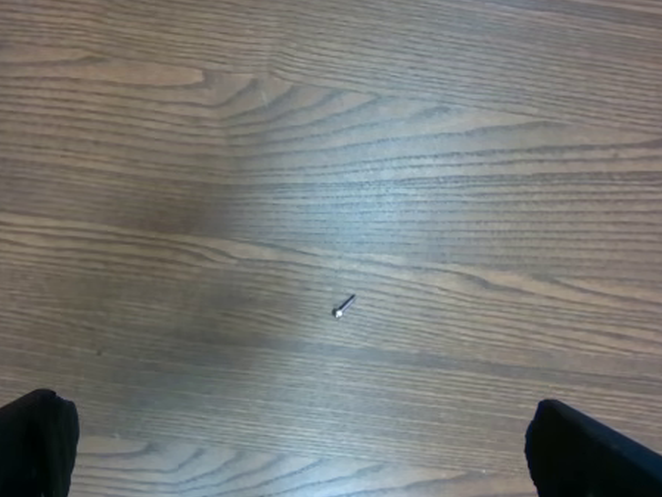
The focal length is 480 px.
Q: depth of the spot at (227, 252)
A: ~0.359 m
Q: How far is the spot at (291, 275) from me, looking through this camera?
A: ~0.365 m
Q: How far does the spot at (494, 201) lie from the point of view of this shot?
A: ~0.381 m
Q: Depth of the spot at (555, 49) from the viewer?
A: ~0.380 m
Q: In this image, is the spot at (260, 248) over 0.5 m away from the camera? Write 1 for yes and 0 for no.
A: 0
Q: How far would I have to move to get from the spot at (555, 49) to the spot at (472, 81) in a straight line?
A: ~0.070 m
